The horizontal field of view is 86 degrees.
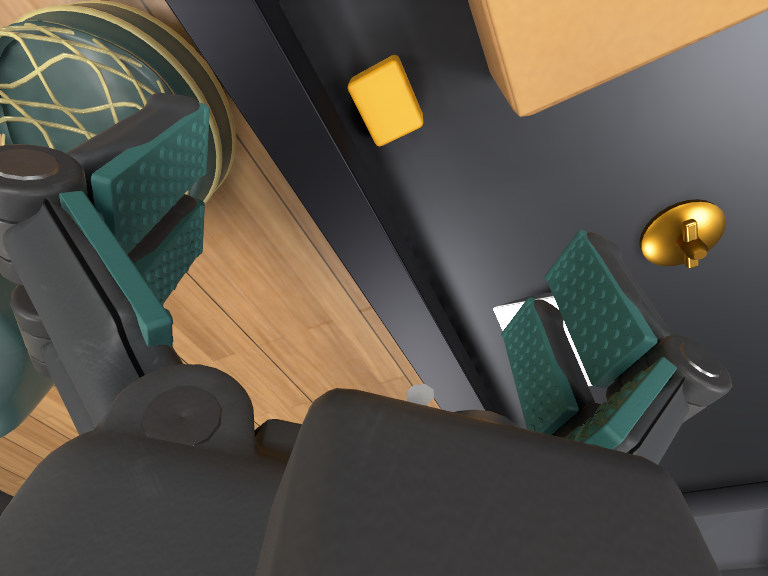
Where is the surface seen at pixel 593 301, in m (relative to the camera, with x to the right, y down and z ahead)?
(0.058, 0.004, 0.114)

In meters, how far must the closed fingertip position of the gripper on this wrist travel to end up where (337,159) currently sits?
0.190

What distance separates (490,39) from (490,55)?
33 millimetres

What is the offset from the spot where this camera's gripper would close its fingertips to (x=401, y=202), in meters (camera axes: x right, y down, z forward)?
(0.016, -0.061, 0.239)

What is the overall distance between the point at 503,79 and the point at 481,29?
50 millimetres

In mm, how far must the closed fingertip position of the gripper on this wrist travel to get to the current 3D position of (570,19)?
164

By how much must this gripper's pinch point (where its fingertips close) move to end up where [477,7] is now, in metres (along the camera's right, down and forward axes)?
(0.052, -0.139, 0.094)

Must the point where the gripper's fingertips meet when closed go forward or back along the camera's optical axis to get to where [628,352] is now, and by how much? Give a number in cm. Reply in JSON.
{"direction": "back", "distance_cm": 3.7}

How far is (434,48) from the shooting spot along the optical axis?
296 mm

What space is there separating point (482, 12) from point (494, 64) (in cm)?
3.7

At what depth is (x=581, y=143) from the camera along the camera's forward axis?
0.332m

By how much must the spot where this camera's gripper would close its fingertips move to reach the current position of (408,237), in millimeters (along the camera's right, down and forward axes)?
(24, -33, 262)

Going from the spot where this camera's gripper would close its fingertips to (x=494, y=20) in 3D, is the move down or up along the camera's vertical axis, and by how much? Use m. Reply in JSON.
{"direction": "up", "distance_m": 0.118}

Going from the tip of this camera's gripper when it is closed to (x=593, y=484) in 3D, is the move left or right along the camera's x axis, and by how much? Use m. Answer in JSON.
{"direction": "right", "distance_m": 0.016}

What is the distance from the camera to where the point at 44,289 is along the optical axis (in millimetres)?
62

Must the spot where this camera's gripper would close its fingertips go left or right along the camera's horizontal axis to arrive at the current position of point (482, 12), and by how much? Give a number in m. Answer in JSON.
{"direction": "right", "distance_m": 0.051}

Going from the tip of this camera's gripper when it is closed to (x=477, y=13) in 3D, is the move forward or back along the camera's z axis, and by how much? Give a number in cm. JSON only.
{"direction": "forward", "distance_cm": 10.5}

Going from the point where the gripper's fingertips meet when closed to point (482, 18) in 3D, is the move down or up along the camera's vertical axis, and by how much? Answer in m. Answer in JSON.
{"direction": "up", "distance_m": 0.130}

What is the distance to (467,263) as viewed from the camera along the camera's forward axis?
1.353ft

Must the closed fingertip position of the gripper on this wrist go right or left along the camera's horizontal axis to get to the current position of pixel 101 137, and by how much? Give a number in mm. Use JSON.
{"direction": "left", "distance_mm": 57}
